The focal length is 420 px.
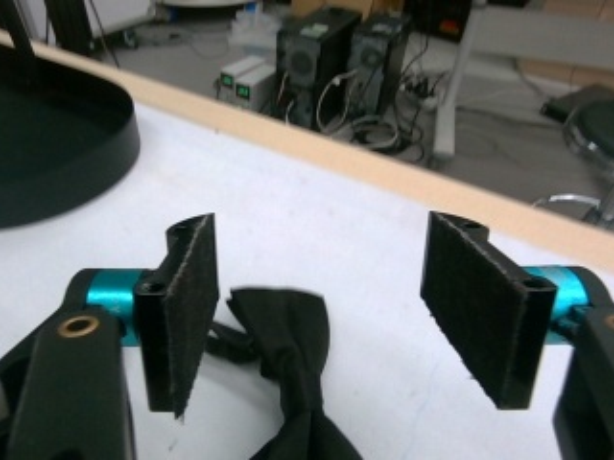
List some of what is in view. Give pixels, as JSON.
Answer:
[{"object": "black fabric bow tie", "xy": [288, 368]}]

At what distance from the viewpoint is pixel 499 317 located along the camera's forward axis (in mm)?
79

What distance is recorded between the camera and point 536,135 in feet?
5.670

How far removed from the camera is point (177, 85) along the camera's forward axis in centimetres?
189.1

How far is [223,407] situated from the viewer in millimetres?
162

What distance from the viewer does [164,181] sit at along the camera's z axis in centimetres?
26.5

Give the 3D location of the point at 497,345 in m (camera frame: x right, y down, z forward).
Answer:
(0.036, 0.022, 0.080)

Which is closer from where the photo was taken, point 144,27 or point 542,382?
point 542,382

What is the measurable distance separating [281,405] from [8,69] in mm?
381

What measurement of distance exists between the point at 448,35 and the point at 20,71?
2676 mm

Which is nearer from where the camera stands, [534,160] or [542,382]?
[542,382]

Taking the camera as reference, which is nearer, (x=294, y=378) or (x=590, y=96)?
(x=294, y=378)

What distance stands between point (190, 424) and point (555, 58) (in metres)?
1.810

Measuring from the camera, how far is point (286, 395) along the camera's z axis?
6.10 inches

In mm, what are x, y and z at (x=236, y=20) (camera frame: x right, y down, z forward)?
(-416, -1244, 2434)

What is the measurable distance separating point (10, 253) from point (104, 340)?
7.80 inches

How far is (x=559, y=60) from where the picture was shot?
1551mm

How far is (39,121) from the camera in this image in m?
0.306
